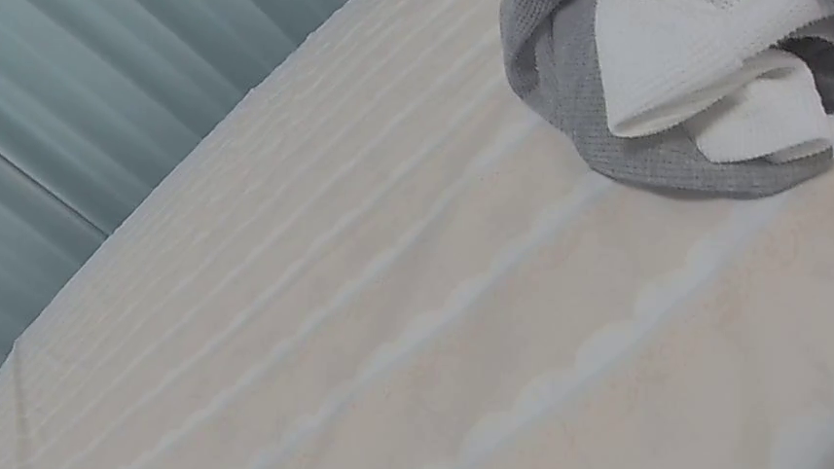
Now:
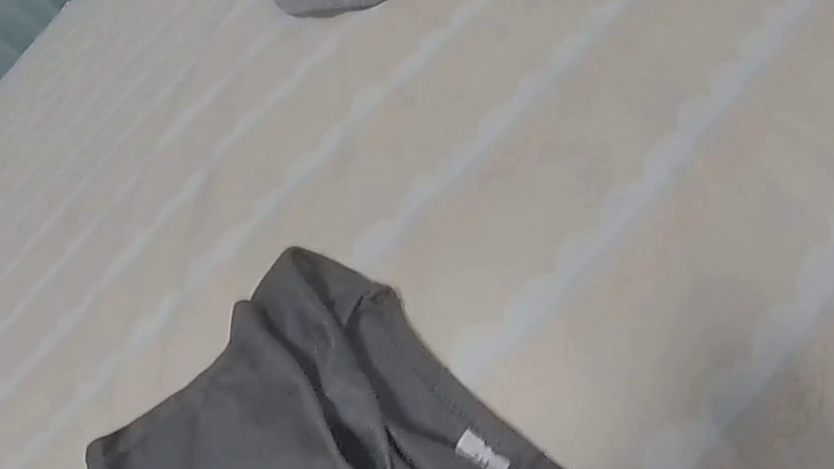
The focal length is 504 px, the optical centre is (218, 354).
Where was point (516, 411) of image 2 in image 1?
out of view
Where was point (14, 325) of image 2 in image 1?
out of view
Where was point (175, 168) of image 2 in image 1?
[394, 433]
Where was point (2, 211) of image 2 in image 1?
[145, 360]
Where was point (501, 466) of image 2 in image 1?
out of view
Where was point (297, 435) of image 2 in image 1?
out of view
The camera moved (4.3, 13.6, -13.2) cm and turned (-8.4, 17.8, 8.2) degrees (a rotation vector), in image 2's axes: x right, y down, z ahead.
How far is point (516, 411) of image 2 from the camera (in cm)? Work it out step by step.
Match in image 1: out of view, so can't triangulate
Depth by eye ≈ 16.6 cm
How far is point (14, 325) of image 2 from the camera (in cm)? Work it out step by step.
Match in image 1: out of view, so can't triangulate
Depth by eye ≈ 44.1 cm
